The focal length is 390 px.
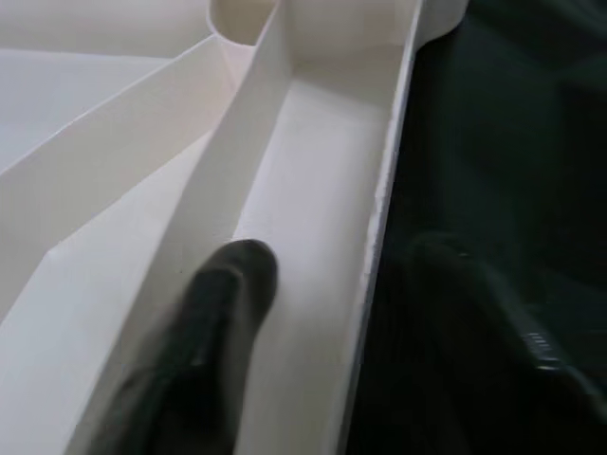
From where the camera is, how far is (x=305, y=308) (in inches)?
4.39

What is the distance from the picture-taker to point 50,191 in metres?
0.134

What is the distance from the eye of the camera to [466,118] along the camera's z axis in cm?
14.7

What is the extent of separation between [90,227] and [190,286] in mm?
96

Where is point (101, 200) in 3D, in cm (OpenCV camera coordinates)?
(-7.7, -1.0, 14.4)

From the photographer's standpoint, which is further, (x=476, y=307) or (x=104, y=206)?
(x=104, y=206)

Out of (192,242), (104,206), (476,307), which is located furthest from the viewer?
(104,206)

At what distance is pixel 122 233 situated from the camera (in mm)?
139

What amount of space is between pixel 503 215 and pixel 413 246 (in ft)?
0.159

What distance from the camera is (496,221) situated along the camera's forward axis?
0.127 meters

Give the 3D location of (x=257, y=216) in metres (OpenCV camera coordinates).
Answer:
(-0.017, -0.004, 0.137)

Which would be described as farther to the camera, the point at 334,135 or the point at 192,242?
the point at 334,135

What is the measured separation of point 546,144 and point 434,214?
5.4cm

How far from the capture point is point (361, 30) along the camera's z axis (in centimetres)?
17.1

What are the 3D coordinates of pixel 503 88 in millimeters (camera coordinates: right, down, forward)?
(80, -56, 156)

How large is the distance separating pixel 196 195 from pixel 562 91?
0.148 meters

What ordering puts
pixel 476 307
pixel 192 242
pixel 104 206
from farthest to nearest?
pixel 104 206
pixel 192 242
pixel 476 307

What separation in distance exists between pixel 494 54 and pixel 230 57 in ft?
0.371

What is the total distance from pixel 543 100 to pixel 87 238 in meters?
0.183

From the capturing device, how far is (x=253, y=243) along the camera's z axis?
0.127m

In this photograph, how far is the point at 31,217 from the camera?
0.433 feet

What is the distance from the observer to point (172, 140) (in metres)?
0.150

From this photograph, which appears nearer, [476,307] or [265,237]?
[476,307]
